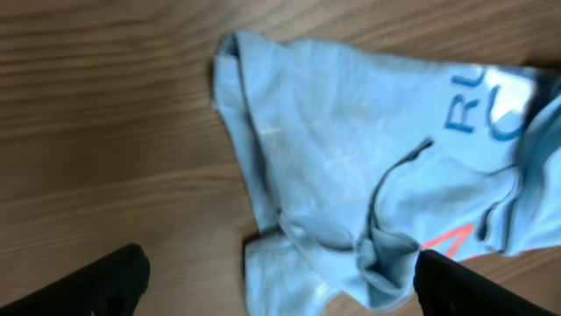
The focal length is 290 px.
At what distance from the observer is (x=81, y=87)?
0.173 meters

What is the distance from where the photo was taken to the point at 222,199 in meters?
0.214

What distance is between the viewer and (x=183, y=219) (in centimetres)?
21.2

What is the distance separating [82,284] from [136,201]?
0.146 meters

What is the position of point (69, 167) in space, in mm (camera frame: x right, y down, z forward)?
(-138, 6, 184)

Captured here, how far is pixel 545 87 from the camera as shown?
0.230m

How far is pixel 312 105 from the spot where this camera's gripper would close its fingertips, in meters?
0.112

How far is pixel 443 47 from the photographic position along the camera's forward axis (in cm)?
21.6

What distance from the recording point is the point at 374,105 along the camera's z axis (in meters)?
0.193

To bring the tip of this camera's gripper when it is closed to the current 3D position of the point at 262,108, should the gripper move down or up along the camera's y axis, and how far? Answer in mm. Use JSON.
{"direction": "up", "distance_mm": 65}

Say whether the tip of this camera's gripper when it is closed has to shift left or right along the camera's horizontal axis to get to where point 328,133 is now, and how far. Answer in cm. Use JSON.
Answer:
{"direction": "right", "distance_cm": 3.2}

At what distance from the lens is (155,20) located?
0.171 metres

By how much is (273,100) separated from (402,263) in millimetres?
153

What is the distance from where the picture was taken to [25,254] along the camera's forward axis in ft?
0.638

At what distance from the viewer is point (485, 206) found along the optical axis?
0.253 metres

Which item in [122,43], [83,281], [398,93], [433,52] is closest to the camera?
[83,281]

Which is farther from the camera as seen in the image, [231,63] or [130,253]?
[231,63]

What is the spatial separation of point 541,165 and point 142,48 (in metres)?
0.318

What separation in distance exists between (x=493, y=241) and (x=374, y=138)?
18.8cm

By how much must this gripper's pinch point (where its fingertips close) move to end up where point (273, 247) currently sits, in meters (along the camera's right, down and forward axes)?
(-0.005, 0.035, 0.124)

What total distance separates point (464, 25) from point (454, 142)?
8.9 centimetres

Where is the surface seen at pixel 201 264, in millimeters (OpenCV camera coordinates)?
(-64, 84, 226)

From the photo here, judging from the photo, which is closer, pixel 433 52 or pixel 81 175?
pixel 81 175

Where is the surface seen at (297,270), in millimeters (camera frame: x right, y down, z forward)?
(12, 85, 215)

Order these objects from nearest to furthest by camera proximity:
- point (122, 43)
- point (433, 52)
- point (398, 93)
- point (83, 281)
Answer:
point (83, 281) < point (122, 43) < point (398, 93) < point (433, 52)

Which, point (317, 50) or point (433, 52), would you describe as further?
point (433, 52)

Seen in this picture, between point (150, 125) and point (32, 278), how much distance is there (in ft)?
0.460
